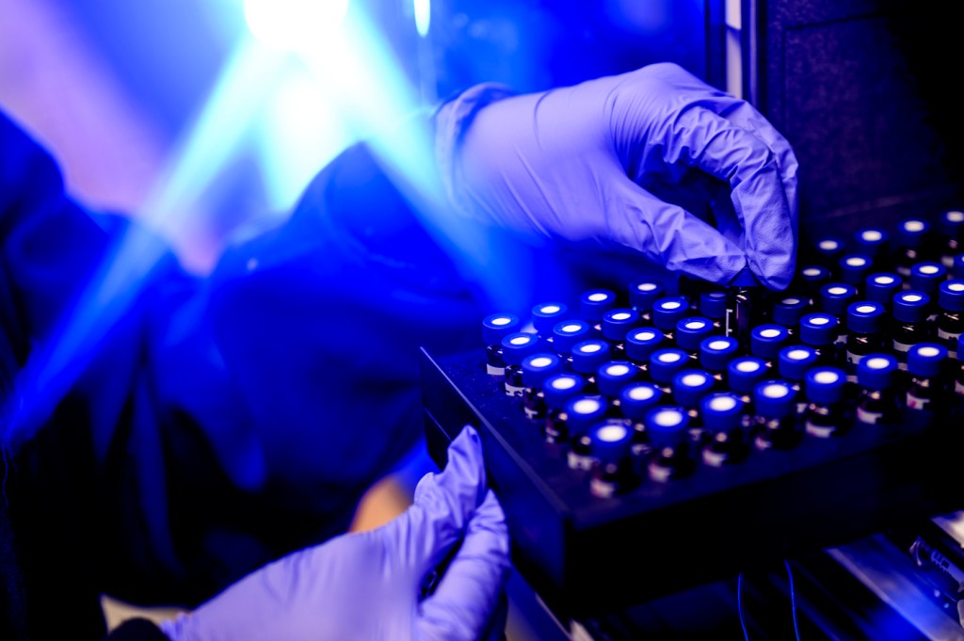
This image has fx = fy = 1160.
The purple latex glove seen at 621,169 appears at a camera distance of 16 inches.
